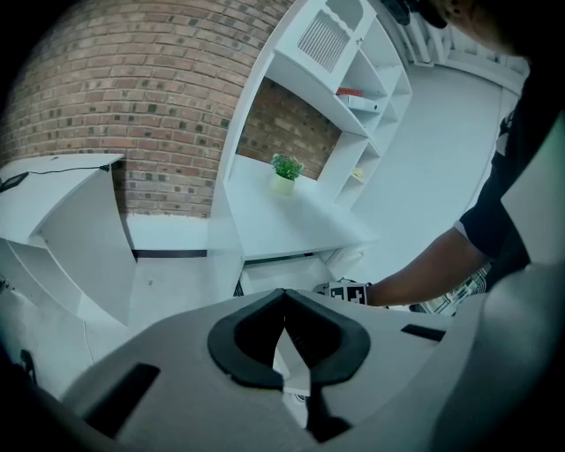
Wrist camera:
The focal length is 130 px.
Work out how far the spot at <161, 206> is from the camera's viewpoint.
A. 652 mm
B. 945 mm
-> A
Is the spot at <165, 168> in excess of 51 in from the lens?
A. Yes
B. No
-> B
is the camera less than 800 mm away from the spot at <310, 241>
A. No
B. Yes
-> B
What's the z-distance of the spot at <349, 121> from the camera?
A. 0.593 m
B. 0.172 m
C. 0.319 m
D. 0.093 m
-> A
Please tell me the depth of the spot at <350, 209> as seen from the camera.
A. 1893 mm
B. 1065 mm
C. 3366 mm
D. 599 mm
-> B
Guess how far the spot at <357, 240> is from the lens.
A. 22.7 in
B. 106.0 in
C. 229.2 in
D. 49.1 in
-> A
